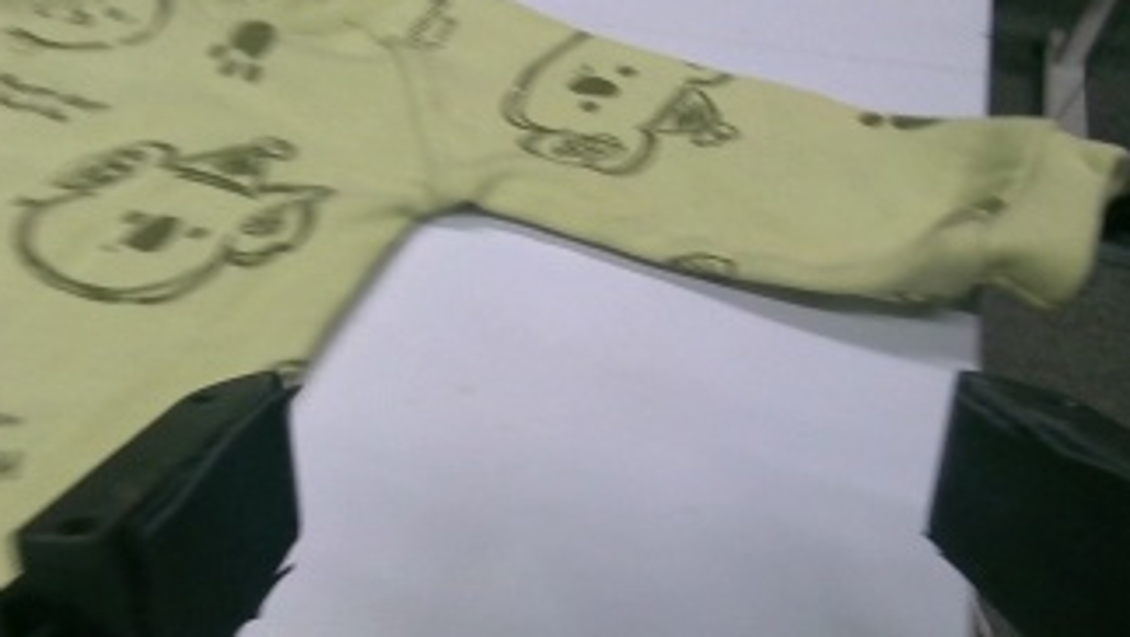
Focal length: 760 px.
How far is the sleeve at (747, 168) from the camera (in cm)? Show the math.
Physical size ≈ 19.1 cm
Opposite edges: (419, 93), (1094, 248)
Apparent size = √((1094 - 419)² + (248 - 93)²) = 693 px
Depth = focal length · physical size / apparent size = 760 · 19.1 / 693 = 20.9 cm
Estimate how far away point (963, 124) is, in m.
0.212
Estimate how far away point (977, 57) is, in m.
0.254
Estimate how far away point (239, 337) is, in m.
0.183
